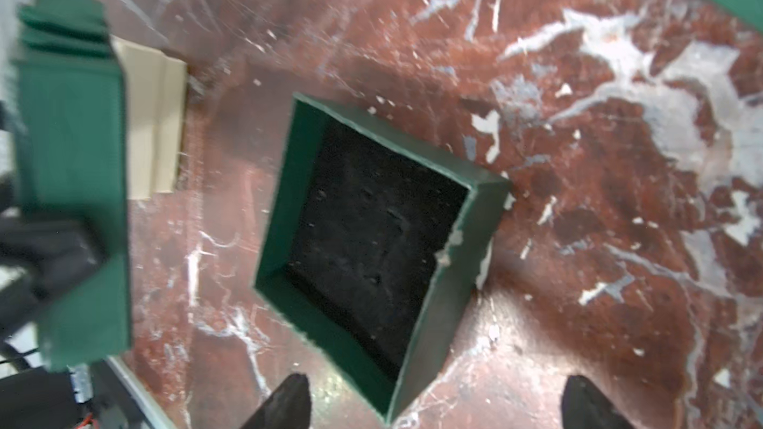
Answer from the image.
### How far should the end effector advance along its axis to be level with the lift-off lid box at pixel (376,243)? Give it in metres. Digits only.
0.053

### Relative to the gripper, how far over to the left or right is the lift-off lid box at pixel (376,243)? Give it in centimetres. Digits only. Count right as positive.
-2.3

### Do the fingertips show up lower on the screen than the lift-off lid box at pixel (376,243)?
yes

